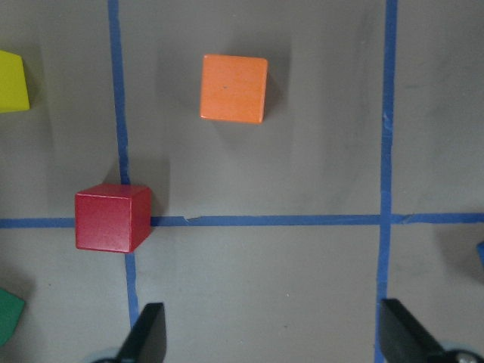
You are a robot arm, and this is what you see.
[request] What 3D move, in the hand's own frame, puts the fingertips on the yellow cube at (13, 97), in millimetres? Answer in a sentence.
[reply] The hand-frame displacement from the fingertips to the yellow cube at (13, 97) is 213 millimetres to the left, 116 millimetres up and 155 millimetres forward.
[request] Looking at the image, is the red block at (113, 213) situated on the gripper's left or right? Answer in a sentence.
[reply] To center on the red block at (113, 213), the arm must translate left.
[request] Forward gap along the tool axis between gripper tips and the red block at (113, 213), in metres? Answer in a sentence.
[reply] Projected onto the approach axis, the distance from the fingertips to the red block at (113, 213) comes to 0.129 metres.
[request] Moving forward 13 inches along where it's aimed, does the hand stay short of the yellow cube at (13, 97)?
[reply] no
